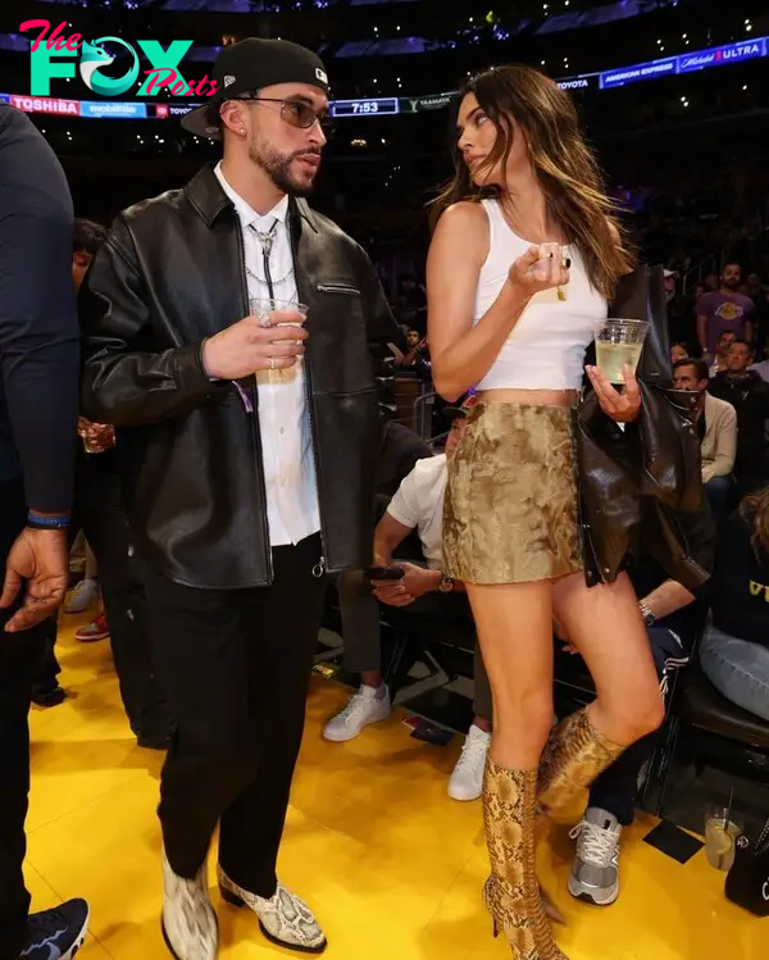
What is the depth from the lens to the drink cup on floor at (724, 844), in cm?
225.0
